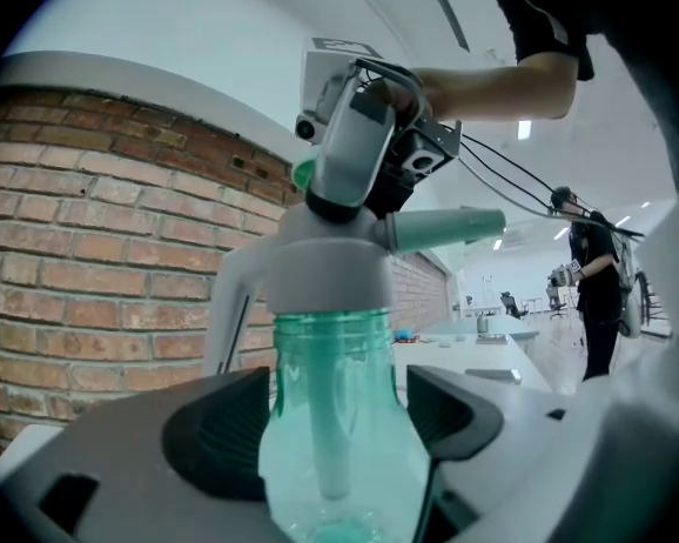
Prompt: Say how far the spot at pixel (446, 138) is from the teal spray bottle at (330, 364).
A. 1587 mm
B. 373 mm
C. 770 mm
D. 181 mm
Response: D. 181 mm

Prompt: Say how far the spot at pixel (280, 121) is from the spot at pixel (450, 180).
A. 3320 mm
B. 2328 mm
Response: A. 3320 mm

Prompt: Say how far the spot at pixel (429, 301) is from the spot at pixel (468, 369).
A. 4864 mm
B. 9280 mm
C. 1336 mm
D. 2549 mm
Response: C. 1336 mm

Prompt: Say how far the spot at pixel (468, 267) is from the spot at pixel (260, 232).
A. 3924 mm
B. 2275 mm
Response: A. 3924 mm

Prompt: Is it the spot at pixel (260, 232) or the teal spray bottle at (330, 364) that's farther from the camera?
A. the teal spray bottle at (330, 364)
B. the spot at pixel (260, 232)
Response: B. the spot at pixel (260, 232)

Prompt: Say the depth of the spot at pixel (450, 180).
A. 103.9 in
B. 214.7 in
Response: A. 103.9 in

